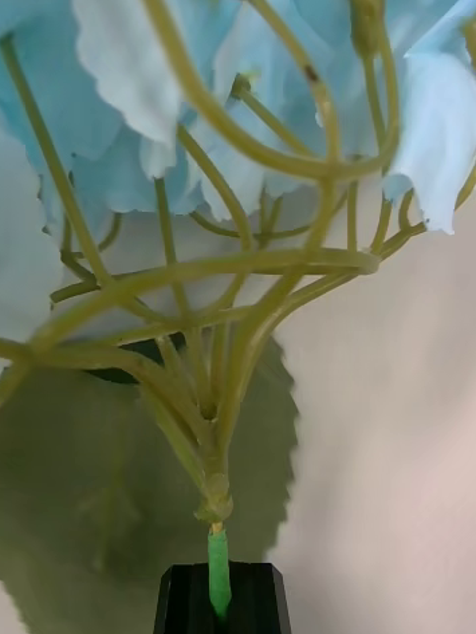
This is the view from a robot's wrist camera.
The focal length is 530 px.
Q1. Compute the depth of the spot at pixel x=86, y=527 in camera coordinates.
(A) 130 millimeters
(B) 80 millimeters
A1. A

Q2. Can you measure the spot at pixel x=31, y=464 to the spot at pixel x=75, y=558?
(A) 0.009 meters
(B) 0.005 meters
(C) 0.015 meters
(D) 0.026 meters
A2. D

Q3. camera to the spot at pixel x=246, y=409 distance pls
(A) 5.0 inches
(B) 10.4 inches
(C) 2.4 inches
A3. A

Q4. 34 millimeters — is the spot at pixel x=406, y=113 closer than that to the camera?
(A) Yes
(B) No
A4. B

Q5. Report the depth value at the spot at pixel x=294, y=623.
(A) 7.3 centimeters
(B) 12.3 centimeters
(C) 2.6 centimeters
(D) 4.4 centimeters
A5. B

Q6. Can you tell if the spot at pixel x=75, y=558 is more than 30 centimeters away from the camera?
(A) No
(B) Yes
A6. A

